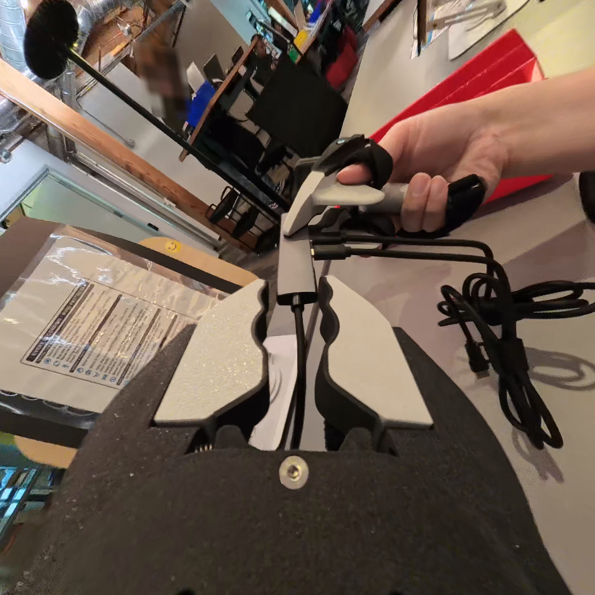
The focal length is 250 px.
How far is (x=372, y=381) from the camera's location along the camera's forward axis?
0.238 ft

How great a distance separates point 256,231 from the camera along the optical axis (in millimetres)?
3557

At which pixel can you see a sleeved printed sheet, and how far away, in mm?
(96, 322), 355 mm

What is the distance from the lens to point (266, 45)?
11.235 ft

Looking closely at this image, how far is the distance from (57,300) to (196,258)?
0.195 meters

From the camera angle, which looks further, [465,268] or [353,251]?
[465,268]

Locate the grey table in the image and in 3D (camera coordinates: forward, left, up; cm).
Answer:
(402, 289), at (40.0, -16.8, 1.2)

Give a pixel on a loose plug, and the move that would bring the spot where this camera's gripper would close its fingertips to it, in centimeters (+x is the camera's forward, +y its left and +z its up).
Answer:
(476,357), offset (12.3, -19.3, -7.3)

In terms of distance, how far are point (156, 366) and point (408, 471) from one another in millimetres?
71

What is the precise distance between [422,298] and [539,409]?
0.186 metres

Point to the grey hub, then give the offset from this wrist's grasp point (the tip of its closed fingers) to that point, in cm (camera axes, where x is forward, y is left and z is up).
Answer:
[294, 270], offset (-0.4, 0.0, 0.6)

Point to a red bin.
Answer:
(467, 96)

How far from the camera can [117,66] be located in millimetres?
4405

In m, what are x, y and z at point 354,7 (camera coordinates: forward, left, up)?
(4.586, -1.039, 5.332)

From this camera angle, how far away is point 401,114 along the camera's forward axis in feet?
1.515

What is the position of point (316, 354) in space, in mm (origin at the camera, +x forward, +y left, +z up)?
(476, -36, -108)

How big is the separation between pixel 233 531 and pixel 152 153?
233.54 inches

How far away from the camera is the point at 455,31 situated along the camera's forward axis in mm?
720

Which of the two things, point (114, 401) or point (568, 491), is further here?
point (568, 491)

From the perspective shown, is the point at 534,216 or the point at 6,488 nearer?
the point at 534,216

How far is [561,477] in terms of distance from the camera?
0.201 meters

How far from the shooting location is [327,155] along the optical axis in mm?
191
